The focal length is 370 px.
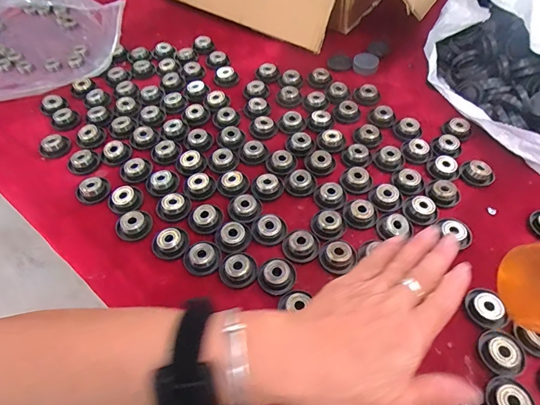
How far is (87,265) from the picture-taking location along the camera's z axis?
327 millimetres

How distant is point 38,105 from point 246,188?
0.946ft

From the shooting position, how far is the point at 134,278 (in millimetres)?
324

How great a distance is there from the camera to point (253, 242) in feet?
1.11

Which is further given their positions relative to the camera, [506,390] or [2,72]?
[2,72]

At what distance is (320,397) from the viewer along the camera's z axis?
0.683 feet

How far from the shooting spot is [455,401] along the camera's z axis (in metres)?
0.22

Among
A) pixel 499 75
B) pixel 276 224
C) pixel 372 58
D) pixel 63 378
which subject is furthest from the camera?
pixel 372 58

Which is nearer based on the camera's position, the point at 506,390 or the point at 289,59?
the point at 506,390

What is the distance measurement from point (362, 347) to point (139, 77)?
44.1cm

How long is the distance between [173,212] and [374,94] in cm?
28.4

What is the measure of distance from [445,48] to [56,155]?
48.6cm

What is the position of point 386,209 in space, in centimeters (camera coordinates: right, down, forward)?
(11.4, 0.7, 35.9)

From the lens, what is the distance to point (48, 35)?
2.030ft

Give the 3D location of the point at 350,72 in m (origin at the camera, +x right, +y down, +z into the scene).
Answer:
(0.108, -0.175, 0.494)

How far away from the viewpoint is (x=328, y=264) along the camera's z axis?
0.32 m

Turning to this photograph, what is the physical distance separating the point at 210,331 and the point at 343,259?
0.476ft

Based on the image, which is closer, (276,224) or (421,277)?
(421,277)

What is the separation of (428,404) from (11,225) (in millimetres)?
1563

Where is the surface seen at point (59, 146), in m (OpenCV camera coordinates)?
(-0.237, -0.062, 0.412)

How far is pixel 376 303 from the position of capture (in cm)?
23.7

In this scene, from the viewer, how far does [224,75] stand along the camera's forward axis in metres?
0.48

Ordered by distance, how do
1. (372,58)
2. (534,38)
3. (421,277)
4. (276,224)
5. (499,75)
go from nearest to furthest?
1. (421,277)
2. (276,224)
3. (534,38)
4. (499,75)
5. (372,58)
